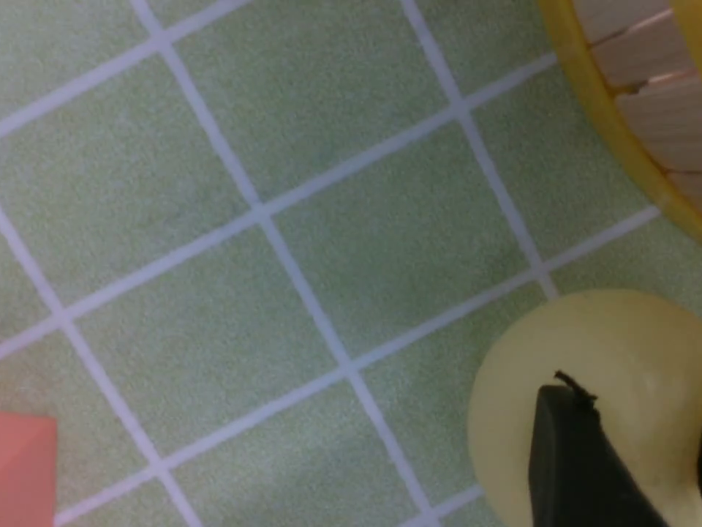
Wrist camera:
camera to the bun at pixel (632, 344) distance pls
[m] The z-distance from the camera to the bun at pixel (632, 344) is 0.112 metres.
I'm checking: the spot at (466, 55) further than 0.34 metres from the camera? No
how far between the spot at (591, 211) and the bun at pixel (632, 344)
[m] The real-world distance between the spot at (591, 211) and the bun at pixel (632, 344) is approximately 0.039 metres.
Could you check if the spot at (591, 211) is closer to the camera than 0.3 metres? Yes
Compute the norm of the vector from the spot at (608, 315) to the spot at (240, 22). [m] The distance of the spot at (608, 315) from the spot at (240, 22) is about 0.091 metres.
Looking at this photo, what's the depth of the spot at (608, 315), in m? The photo places the spot at (608, 315) at a depth of 0.116 metres.
